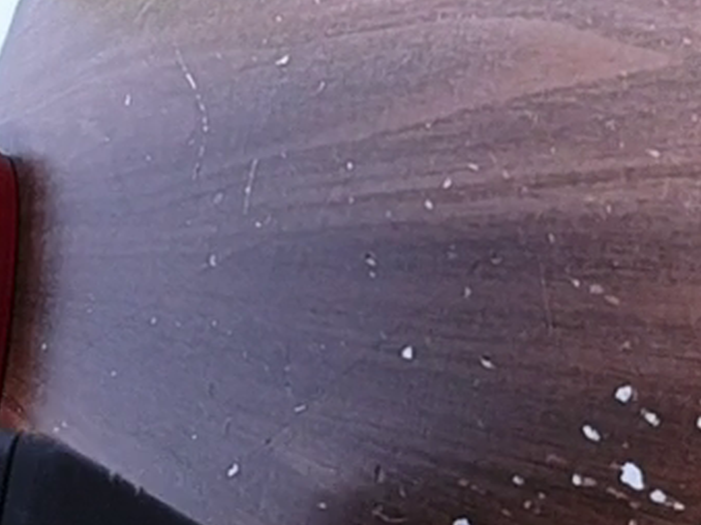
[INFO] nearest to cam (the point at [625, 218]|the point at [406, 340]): The point at [625, 218]
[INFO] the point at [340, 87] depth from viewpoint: 20.3 cm
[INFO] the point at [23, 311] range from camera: 36.3 cm
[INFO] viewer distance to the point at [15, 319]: 37.2 cm
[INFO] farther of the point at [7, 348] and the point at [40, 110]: The point at [40, 110]
